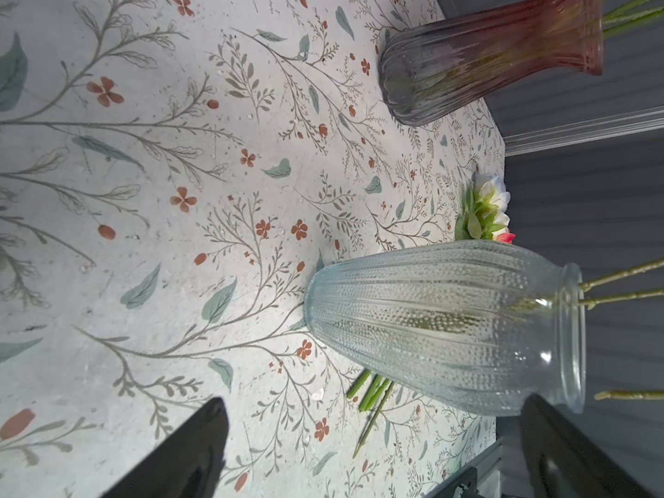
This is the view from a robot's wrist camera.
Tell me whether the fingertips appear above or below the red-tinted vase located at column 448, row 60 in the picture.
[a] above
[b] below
[b]

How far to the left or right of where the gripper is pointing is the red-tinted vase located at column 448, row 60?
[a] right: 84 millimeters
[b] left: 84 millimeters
[a]

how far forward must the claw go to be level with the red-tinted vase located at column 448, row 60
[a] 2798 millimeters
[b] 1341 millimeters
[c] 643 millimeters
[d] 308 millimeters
[d]

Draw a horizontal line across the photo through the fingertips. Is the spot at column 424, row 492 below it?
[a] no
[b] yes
[b]

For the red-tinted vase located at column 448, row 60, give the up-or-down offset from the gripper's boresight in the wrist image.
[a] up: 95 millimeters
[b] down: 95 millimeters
[a]

